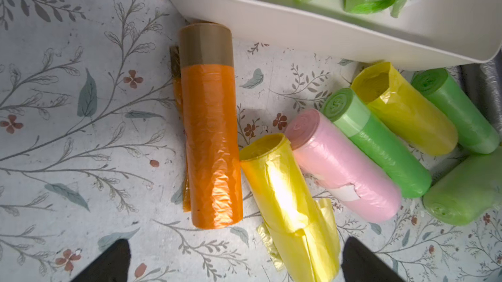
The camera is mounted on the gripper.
1. Holding the gripper still, which way must the pink roll seen at (342, 166) be shifted, right or left as the camera sees it, to end up at the gripper? Answer in JSON.
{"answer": "left"}
2. In a mirror-image copy of this picture, where would the yellow roll seen at (288, 201) be relative to the orange roll seen at (211, 139): right or left? Answer in JSON.
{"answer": "left"}
3. From the camera's viewpoint, on which side of the yellow roll seen at (288, 201) is the orange roll seen at (211, 139) located: right or left? Answer in JSON.
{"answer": "left"}
4. If the pink roll seen at (342, 166) were slid straight up to the top edge of the photo, would it still be in the left half? Answer in JSON.
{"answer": "no"}
